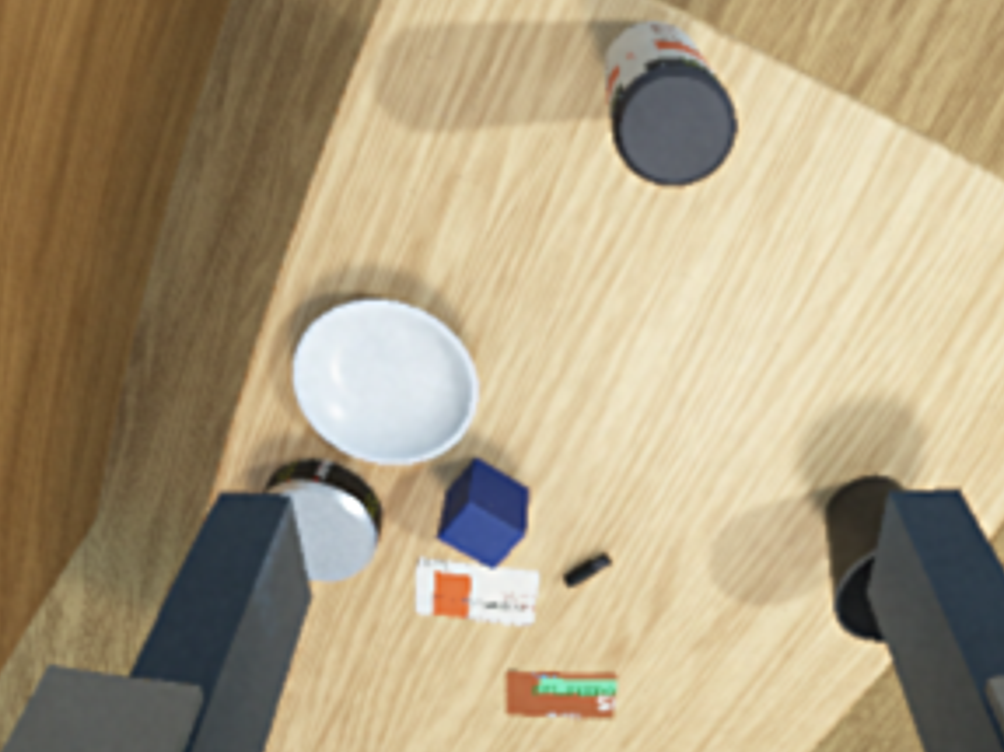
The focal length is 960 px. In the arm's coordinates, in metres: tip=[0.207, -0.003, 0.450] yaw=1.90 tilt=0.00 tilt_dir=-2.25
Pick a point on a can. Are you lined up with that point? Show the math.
Can: pixel (666, 106)
Spot straight below the gripper: (583, 77)
Error right in the image: about 0.034 m
Error up in the image: about 0.015 m (as if seen from straight overhead; perspective puts the point's pixel below the landing spot)
Image right, in the arm's axes = (cos(yaw), sin(yaw)) = (cos(1.90), sin(1.90)) = (-0.323, 0.946)
Image up, in the arm's axes = (-sin(yaw), cos(yaw)) = (-0.946, -0.323)
Move = error right * image right + error up * image up = 0.034 * (-0.323, 0.946) + 0.015 * (-0.946, -0.323) = (-0.025, 0.027) m
New position = tip + move = (0.207, -0.003) + (-0.025, 0.027) = (0.182, 0.024) m
Distance to move = sqrt((-0.025)^2 + 0.027^2) = 0.037 m
Lined up (within 0.02 m)? 0.037 >= 0.02, so no
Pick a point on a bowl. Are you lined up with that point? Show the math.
Bowl: pixel (386, 382)
Spot straight below the gripper: (583, 77)
Error right in the image: about -0.123 m
Error up in the image: about -0.189 m
Image right, in the arm's axes = (cos(yaw), sin(yaw)) = (cos(1.90), sin(1.90)) = (-0.323, 0.946)
Image up, in the arm's axes = (-sin(yaw), cos(yaw)) = (-0.946, -0.323)
Move = error right * image right + error up * image up = -0.123 * (-0.323, 0.946) + (-0.189) * (-0.946, -0.323) = (0.219, -0.055) m
New position = tip + move = (0.207, -0.003) + (0.219, -0.055) = (0.426, -0.058) m
Distance to move = sqrt(0.219^2 + (-0.055)^2) = 0.226 m
Lined up (within 0.02 m)? 0.226 >= 0.02, so no
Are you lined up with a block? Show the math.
Block: pixel (484, 515)
Spot straight below the gripper: (583, 77)
Error right in the image: about -0.060 m
Error up in the image: about -0.254 m
Image right, in the arm's axes = (cos(yaw), sin(yaw)) = (cos(1.90), sin(1.90)) = (-0.323, 0.946)
Image up, in the arm's axes = (-sin(yaw), cos(yaw)) = (-0.946, -0.323)
Move = error right * image right + error up * image up = -0.060 * (-0.323, 0.946) + (-0.254) * (-0.946, -0.323) = (0.260, 0.025) m
New position = tip + move = (0.207, -0.003) + (0.260, 0.025) = (0.467, 0.022) m
Distance to move = sqrt(0.260^2 + 0.025^2) = 0.261 m
Lined up (within 0.02 m)? 0.261 >= 0.02, so no
